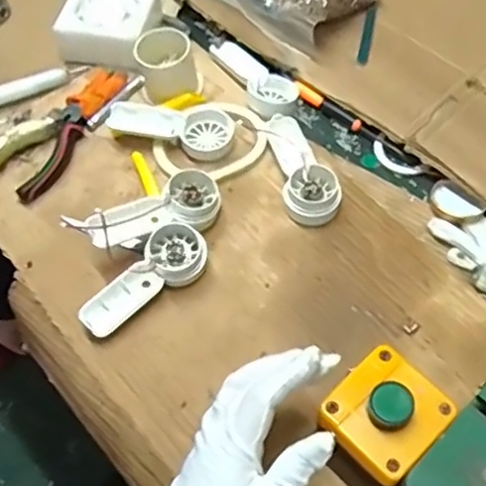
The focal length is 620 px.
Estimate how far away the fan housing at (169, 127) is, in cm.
57.0
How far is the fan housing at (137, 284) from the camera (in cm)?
48.4
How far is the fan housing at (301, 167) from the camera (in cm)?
54.0
